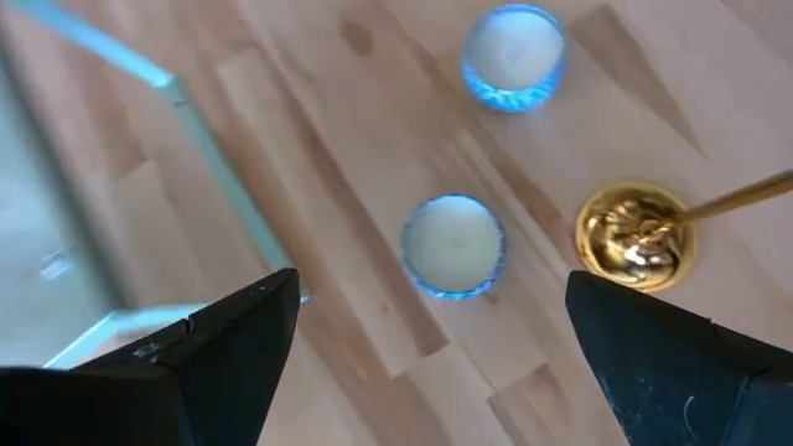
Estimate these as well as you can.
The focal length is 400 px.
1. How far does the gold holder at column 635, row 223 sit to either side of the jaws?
Lining my fingers up with the gold holder at column 635, row 223 takes a sideways move of 5in right.
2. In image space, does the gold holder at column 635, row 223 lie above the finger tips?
Yes.
